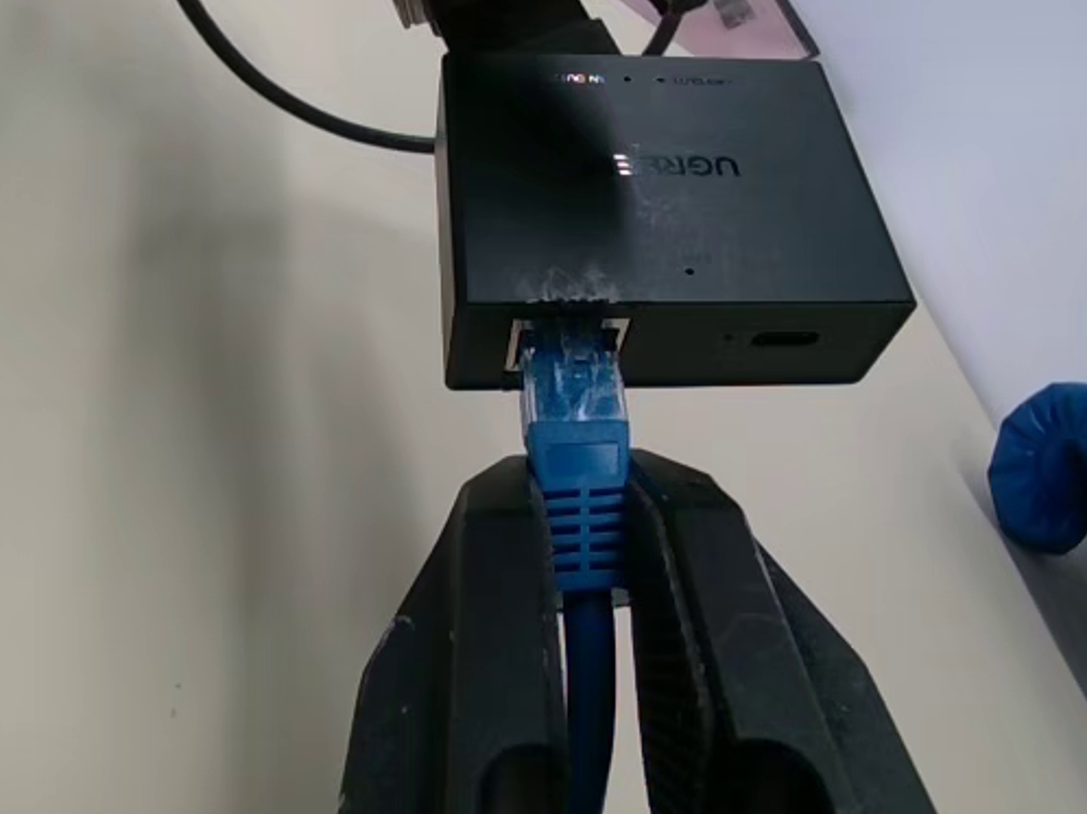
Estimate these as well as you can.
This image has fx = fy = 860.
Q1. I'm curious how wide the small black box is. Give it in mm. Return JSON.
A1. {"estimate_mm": 60}

